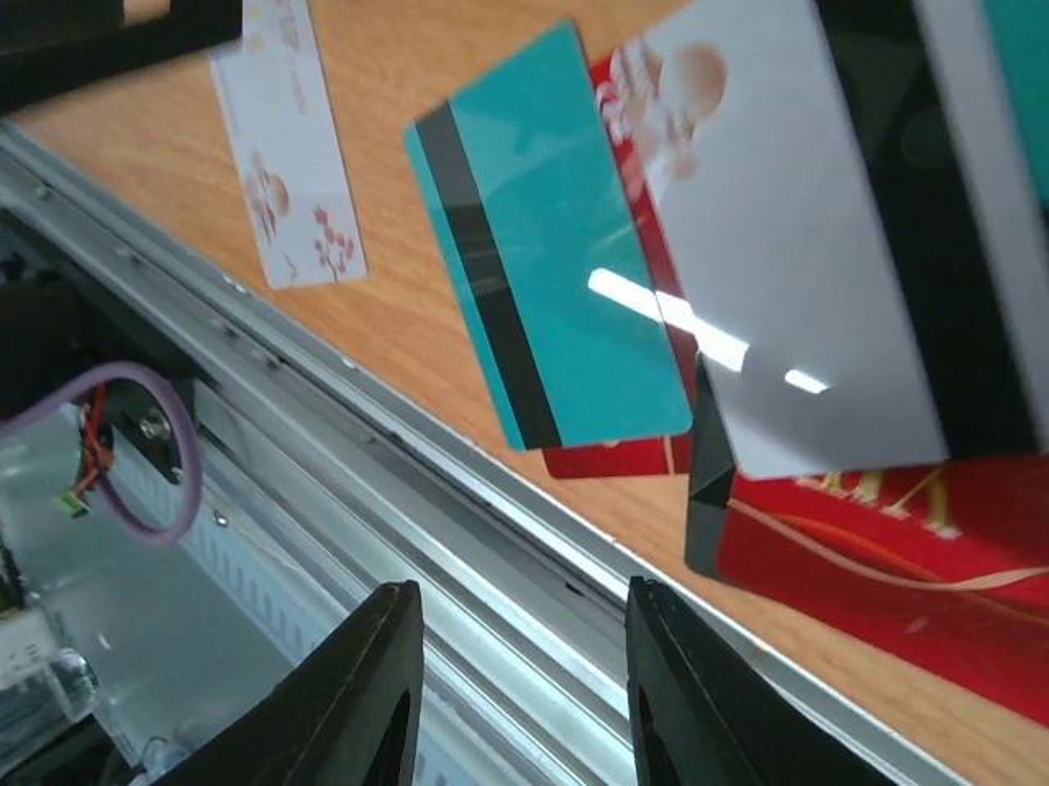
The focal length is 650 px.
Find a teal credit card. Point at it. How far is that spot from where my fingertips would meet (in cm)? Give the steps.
Where the fingertips would meet: at (524, 616), depth: about 9.5 cm
Teal credit card: at (512, 156), depth: about 14.1 cm
Ahead = object depth - fingertip depth = 14.1 - 9.5 = 4.6 cm
Right of the fingertips: about -0.2 cm
Down from the fingertips: about -8.5 cm
Total distance = sqrt(ahead^2 + right^2 + down^2) = sqrt(4.6^2 + (-0.2)^2 + (-8.5)^2) = 9.7 cm
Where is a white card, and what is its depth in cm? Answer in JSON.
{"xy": [267, 77], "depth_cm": 18.5}
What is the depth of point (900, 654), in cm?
12.1
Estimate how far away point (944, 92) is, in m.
0.091
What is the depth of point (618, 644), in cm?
17.4
